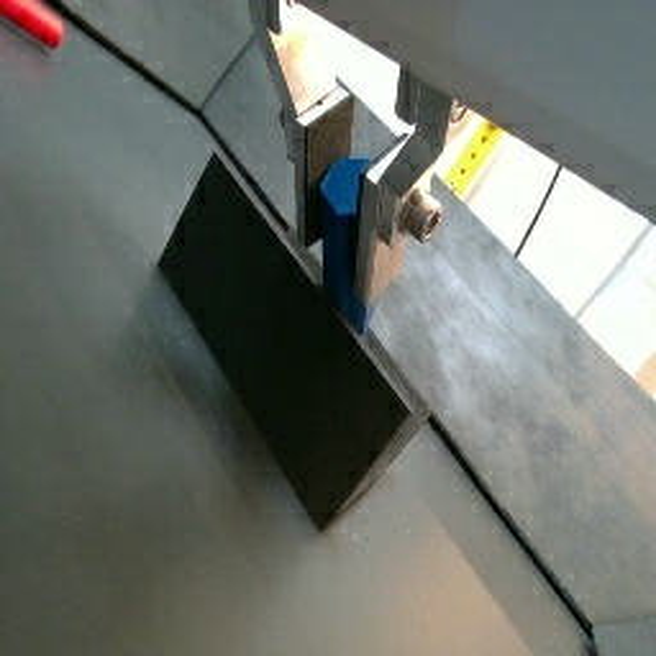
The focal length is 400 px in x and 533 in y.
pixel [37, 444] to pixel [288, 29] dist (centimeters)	10.5
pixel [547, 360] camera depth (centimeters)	39.5
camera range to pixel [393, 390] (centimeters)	13.8
